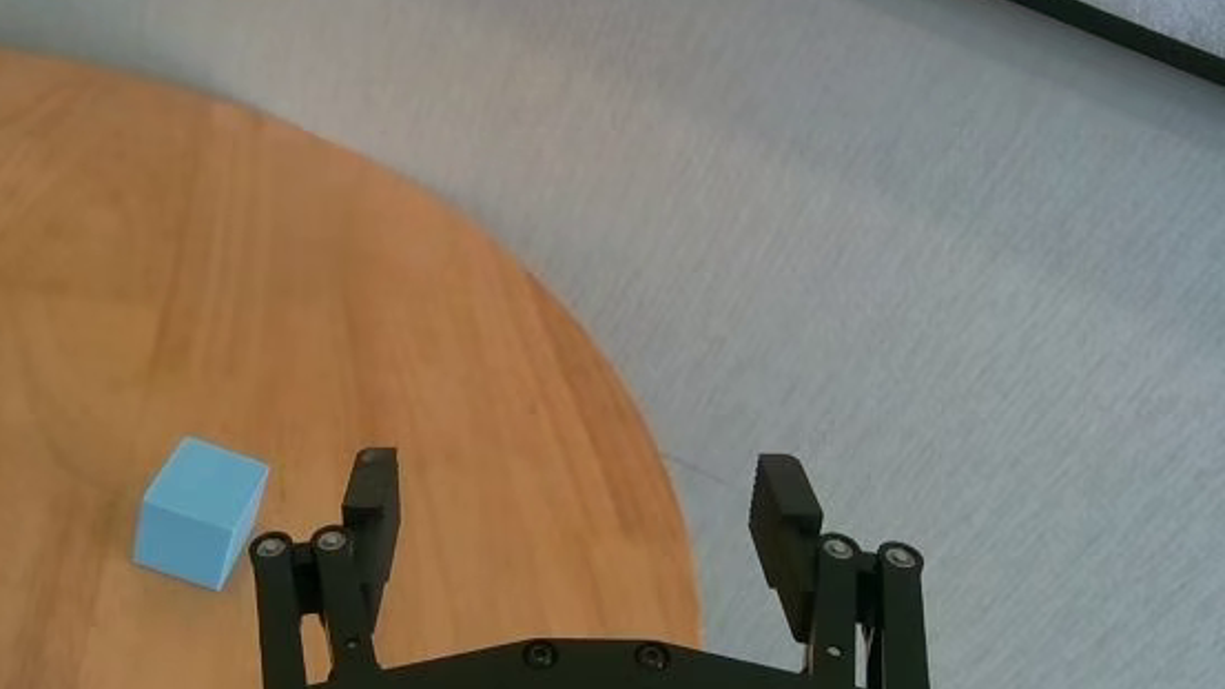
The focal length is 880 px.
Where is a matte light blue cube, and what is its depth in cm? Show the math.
Pixel: (202, 497)
Edge pixels: (177, 575), (219, 449)
Apparent size = √((219 − 177)² + (575 − 449)²) = 133 px
Physical size ≈ 4.1 cm
Depth = focal length × physical size ÷ apparent size = 880 × 4.1 ÷ 133 = 27.1 cm
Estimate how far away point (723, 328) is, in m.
0.56
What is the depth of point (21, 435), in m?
0.31
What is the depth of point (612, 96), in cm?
52.8
